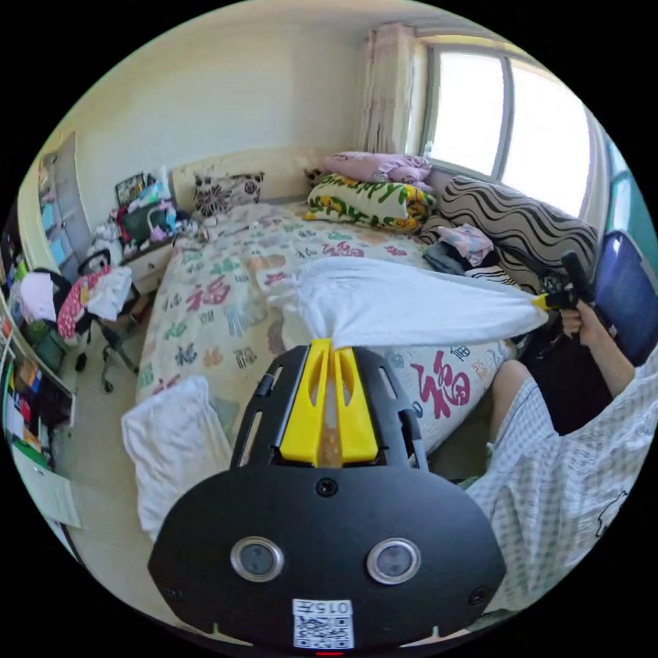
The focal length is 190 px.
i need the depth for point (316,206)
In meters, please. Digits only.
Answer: 1.472
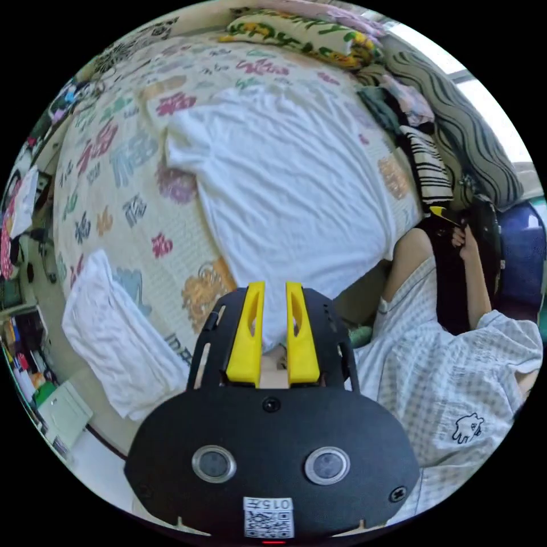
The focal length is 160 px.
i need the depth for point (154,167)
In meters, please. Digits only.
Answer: 0.274
